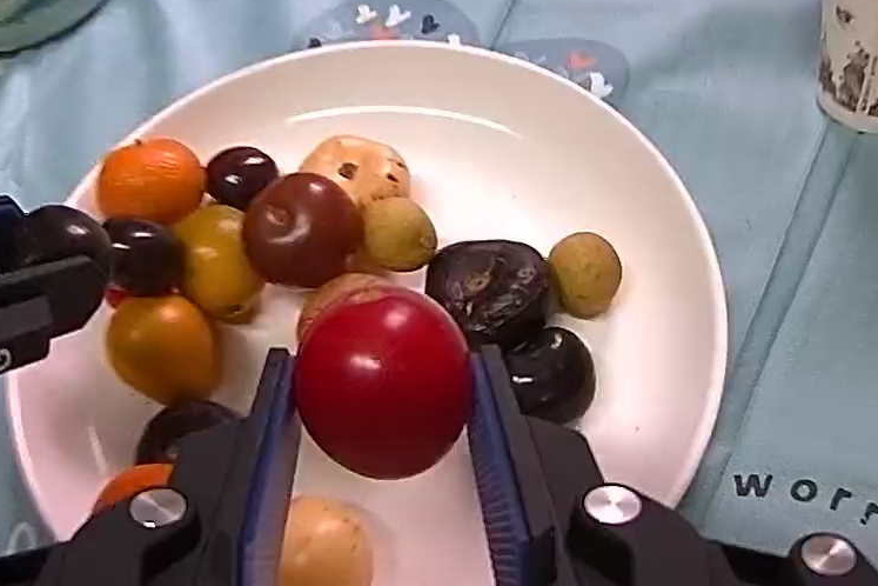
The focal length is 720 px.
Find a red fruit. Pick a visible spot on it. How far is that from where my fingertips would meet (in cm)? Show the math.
Where the fingertips would meet: pixel (394, 386), depth ≈ 12.9 cm
Red fruit: pixel (381, 372), depth ≈ 10.6 cm
Forward = object depth − fingertip depth = 10.6 − 12.9 = -2.3 cm
Right of the fingertips ≈ -0.2 cm
Down from the fingertips ≈ -0.9 cm
Straight-line distance = √(forward² + right² + down²) = √((-2.3)² + (-0.2)² + (-0.9)²) = 2.5 cm
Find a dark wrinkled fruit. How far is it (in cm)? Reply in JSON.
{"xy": [498, 287], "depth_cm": 23.1}
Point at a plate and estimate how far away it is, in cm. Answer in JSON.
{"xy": [504, 148], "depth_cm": 29.5}
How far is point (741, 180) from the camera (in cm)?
28.1
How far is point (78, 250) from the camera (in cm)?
16.4
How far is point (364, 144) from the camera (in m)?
0.28
